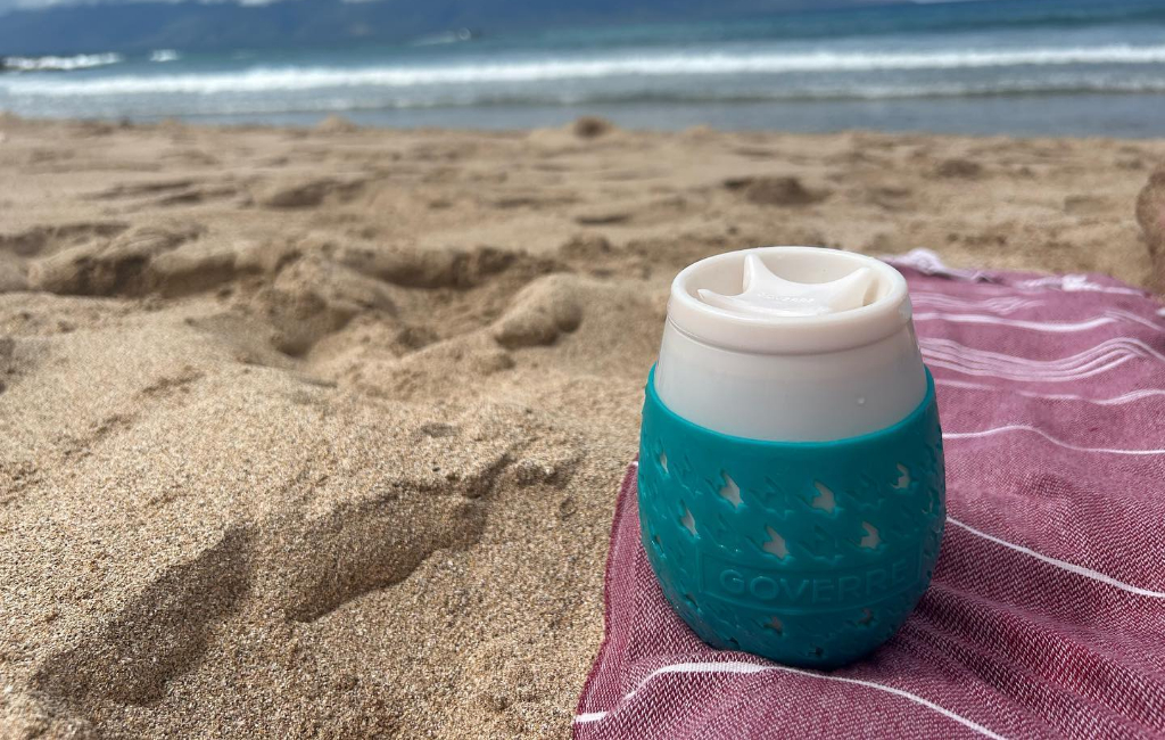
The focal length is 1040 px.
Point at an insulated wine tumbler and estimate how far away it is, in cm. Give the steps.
Pixel: (792, 453)
Opposite edges: (782, 247), (799, 663)
Apparent span = sqrt((799 - 782)**2 + (663 - 247)**2) = 416 px
True span ~ 12.8 cm
Depth = focal length * true span / apparent span = 1040 * 12.8 / 416 = 32.0 cm
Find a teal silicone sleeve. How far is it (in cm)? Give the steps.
Pixel: (792, 532)
Opposite edges: (641, 523), (939, 543)
Apparent span = sqrt((939 - 641)**2 + (543 - 523)**2) = 299 px
True span ~ 9.3 cm
Depth = focal length * true span / apparent span = 1040 * 9.3 / 299 = 32.3 cm
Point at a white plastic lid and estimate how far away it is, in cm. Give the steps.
Pixel: (790, 345)
Opposite edges: (664, 340), (918, 352)
Apparent span = sqrt((918 - 664)**2 + (352 - 340)**2) = 254 px
True span ~ 7.7 cm
Depth = focal length * true span / apparent span = 1040 * 7.7 / 254 = 31.5 cm
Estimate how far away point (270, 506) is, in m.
0.42
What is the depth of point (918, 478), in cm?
32.6
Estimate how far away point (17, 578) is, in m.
0.38
